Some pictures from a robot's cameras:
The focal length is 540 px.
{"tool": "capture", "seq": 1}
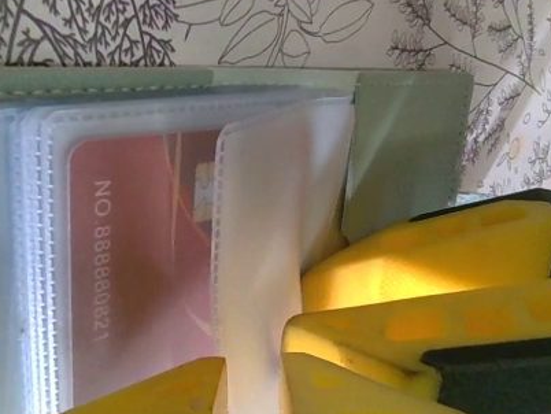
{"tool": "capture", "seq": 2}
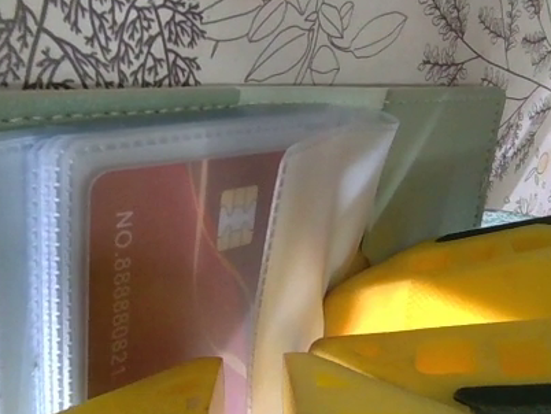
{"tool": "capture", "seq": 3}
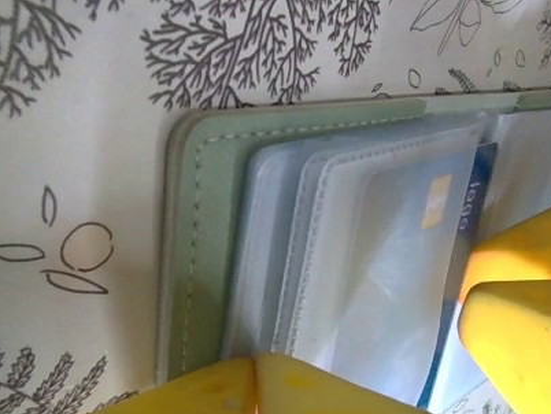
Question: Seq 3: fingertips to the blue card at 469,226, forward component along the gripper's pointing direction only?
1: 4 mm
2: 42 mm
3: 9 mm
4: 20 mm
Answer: 2

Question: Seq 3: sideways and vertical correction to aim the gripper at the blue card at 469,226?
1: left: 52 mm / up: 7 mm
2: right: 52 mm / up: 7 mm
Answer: 2

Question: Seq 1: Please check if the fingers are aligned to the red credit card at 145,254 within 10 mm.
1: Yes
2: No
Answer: 2

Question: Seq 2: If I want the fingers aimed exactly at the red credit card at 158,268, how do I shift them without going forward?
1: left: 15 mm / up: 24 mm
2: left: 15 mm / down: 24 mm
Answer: 1

